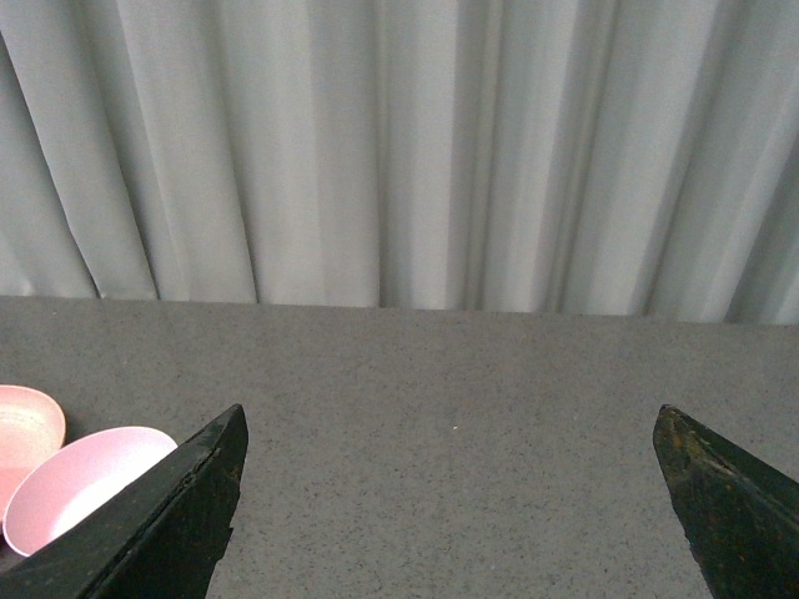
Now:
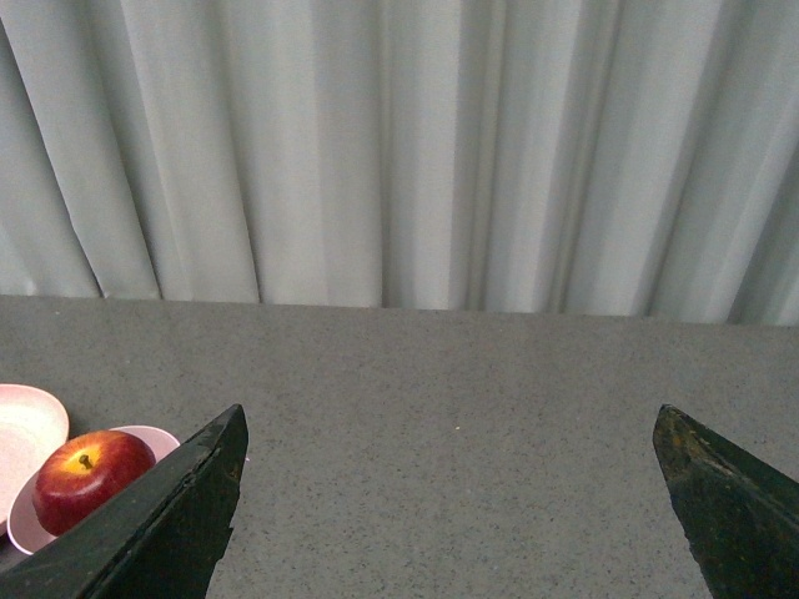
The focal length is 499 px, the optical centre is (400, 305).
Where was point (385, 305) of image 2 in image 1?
[382, 304]
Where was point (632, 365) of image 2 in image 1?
[629, 364]
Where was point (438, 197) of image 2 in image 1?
[435, 197]
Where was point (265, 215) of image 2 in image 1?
[262, 215]
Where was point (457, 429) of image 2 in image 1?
[454, 429]
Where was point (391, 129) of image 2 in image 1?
[388, 129]
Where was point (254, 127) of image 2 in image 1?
[250, 128]
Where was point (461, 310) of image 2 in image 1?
[458, 309]
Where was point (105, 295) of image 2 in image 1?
[102, 295]
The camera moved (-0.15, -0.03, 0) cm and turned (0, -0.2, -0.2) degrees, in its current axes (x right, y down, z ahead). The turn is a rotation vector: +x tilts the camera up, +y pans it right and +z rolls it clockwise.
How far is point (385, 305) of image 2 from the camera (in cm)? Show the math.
In image 1: (382, 304)
Lens distortion: small
Without the rotation = (382, 304) rotated by (0, 0.2, 0.2) degrees = (384, 304)
Shift in x = 384 - 385 = -1 px, too small to triangulate
Estimated depth ≈ 74.8 cm
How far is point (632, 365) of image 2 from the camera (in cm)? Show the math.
In image 1: (629, 364)
Lens distortion: small
Without the rotation = (629, 364) rotated by (0, 0.2, 0.2) degrees = (631, 365)
Shift in x = 631 - 632 = -1 px, too small to triangulate
Estimated depth ≈ 59.7 cm
